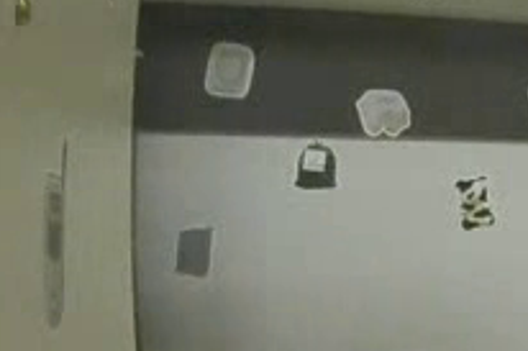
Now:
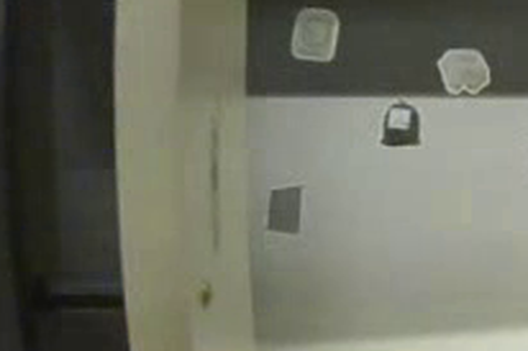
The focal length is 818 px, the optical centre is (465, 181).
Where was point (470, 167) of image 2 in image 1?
[387, 213]
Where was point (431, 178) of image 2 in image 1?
[346, 222]
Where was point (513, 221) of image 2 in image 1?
[431, 269]
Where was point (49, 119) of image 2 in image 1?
out of view
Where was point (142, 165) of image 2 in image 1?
out of view
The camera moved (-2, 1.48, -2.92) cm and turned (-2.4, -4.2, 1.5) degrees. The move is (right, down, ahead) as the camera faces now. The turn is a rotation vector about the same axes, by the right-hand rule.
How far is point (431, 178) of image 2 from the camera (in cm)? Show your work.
Same point in image 1: (346, 222)
Lens distortion: too large to triangulate
Depth by eye ≈ 71.4 cm
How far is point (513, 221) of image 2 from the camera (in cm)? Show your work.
Same point in image 1: (431, 269)
Lens distortion: too large to triangulate
Depth by eye ≈ 73.7 cm
